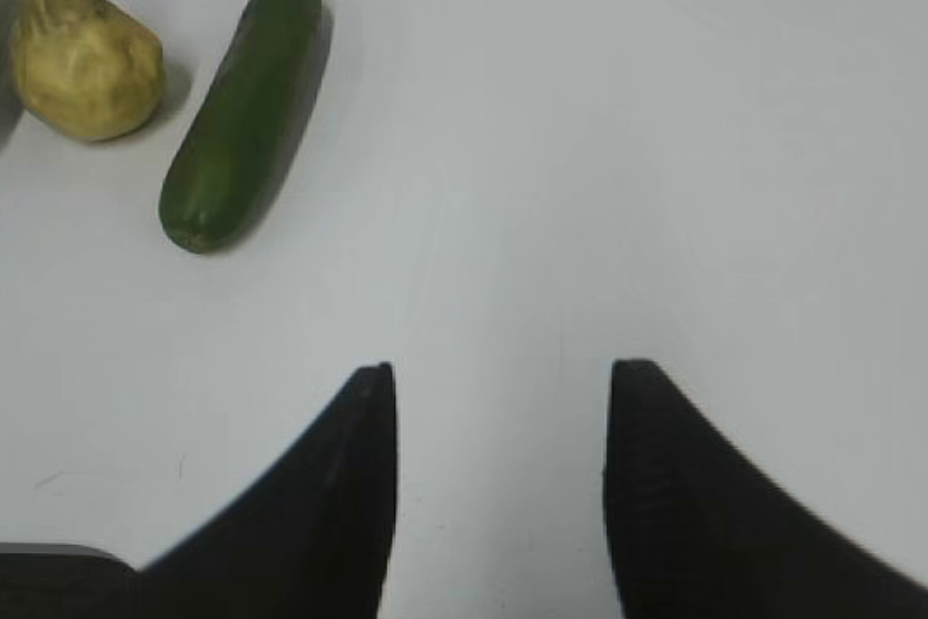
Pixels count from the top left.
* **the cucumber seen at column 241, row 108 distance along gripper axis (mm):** 290
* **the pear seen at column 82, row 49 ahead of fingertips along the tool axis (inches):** 11.7
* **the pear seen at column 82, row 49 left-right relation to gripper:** left
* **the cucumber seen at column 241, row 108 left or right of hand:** left
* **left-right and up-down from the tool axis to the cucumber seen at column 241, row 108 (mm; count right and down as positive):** [-115, 33]
